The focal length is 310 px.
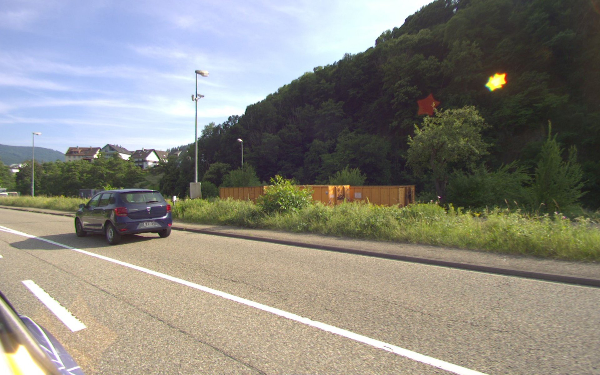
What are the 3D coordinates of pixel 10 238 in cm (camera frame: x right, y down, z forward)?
(-966, 170, 1058)

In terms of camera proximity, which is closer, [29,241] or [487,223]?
[487,223]

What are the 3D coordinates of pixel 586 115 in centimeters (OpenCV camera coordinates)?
(6130, -1455, 6557)

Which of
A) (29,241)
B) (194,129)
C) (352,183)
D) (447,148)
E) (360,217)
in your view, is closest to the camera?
(360,217)

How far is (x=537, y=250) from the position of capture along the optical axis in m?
5.86

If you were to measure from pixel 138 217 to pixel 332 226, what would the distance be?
513 cm

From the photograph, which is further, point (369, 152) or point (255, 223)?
point (369, 152)

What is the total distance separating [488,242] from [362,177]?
2452 centimetres

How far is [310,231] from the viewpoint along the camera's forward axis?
366 inches

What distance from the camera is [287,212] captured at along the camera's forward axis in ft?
36.9

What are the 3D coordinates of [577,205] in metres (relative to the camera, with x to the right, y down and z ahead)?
(18.36, 1.21, 20.31)

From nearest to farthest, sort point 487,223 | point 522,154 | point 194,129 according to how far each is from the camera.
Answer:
point 487,223
point 194,129
point 522,154

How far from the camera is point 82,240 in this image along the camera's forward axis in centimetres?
958

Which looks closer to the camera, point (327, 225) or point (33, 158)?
point (327, 225)

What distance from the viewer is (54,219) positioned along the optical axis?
19181mm

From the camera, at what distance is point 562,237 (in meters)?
5.97

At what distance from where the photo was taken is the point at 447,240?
7.02m

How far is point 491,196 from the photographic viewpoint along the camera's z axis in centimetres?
2204

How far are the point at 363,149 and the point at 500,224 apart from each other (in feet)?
240

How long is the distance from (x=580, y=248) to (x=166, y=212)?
8.83m

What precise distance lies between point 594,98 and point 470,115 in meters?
68.5

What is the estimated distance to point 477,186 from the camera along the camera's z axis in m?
21.8

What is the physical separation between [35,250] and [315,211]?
25.1 feet
